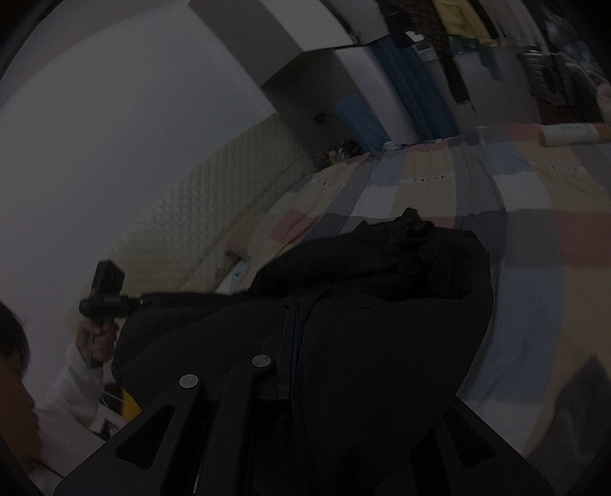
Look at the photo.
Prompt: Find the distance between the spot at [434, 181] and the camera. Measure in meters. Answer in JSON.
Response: {"result_m": 0.682}

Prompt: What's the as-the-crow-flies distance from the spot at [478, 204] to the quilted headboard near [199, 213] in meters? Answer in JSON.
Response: {"result_m": 1.142}

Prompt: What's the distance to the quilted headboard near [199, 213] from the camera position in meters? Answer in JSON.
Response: {"result_m": 1.069}

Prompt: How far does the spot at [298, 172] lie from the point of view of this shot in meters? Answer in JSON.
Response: {"result_m": 1.439}

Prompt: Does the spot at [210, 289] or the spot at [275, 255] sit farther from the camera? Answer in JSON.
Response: {"result": "spot at [210, 289]"}

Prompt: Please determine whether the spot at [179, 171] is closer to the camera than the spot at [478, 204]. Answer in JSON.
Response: {"result": false}

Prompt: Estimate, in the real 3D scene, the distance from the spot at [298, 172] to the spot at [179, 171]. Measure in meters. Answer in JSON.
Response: {"result_m": 0.733}

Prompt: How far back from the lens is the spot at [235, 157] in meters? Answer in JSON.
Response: {"result_m": 1.173}

